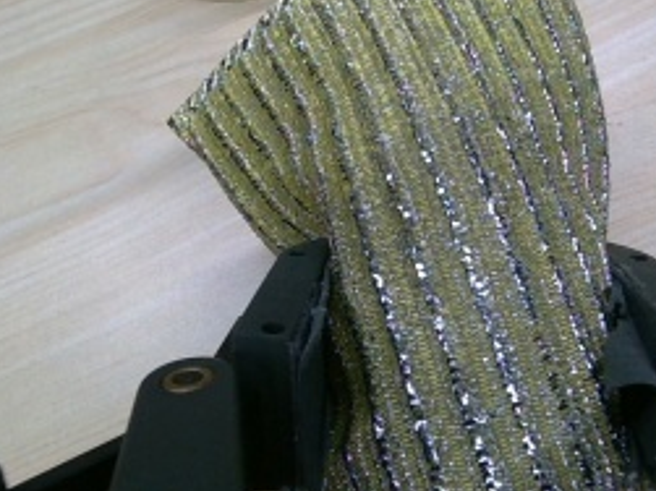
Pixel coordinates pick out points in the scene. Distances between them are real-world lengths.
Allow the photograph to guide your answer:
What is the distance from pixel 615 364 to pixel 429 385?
2.7 centimetres

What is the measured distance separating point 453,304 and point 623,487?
35mm

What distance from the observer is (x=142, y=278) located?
0.170 metres

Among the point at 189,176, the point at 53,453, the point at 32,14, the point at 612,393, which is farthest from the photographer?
the point at 32,14

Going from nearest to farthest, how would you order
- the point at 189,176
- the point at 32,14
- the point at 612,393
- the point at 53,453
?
the point at 612,393 < the point at 53,453 < the point at 189,176 < the point at 32,14

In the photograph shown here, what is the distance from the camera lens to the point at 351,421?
0.279 ft

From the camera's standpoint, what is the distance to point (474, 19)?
93mm

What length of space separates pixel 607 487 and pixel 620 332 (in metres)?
0.023

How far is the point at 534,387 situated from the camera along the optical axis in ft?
0.252

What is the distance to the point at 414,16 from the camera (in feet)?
0.306

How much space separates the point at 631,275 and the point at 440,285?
31 mm

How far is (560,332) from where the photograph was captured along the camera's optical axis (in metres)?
0.079

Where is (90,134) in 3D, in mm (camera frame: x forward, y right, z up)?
(191, -74, 35)

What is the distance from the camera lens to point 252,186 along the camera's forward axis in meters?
0.114

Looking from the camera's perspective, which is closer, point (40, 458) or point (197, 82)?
point (40, 458)

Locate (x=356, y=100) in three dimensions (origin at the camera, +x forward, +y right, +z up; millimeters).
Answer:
(93, 5, 24)

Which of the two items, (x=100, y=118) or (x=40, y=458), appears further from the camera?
(x=100, y=118)

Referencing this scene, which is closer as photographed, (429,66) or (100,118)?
(429,66)

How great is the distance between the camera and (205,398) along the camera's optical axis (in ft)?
0.220

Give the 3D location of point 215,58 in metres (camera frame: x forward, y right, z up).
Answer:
(0.192, -0.036, 0.061)

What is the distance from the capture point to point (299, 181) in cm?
10.4

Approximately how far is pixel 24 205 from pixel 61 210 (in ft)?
0.040

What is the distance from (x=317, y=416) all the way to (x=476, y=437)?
0.076 ft
